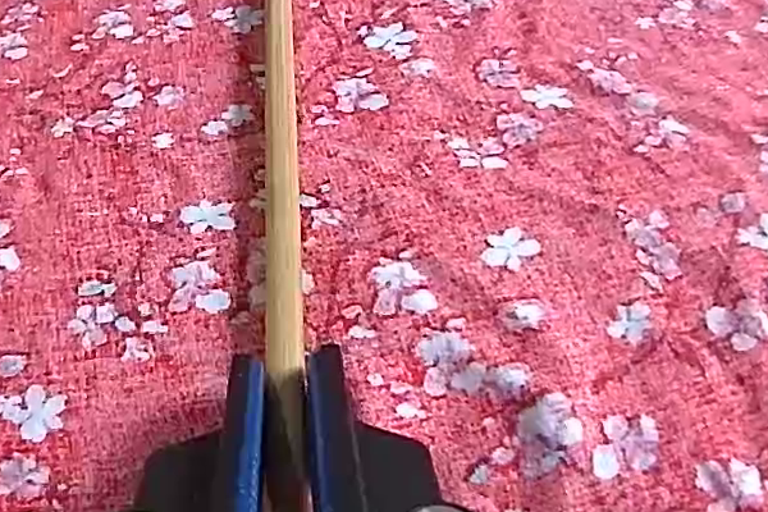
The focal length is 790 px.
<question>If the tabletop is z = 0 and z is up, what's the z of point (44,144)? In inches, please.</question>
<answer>Its height is 0.0in.</answer>
